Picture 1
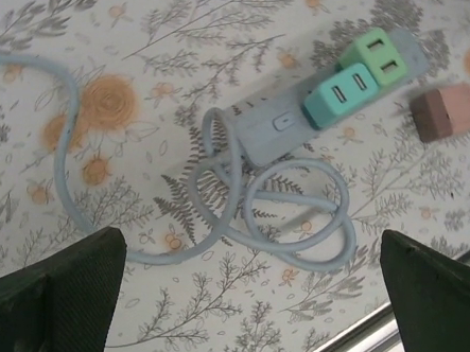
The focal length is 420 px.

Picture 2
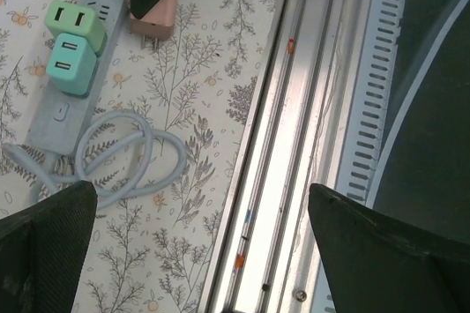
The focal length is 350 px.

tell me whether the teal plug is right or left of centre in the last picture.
Left.
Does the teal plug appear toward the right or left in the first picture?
Right.
